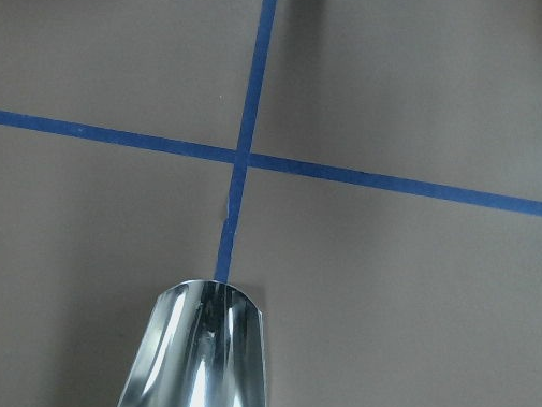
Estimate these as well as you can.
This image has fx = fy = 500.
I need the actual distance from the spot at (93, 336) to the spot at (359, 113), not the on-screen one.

0.246 m

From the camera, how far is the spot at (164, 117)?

0.355 m

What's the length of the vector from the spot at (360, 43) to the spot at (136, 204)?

0.198 m

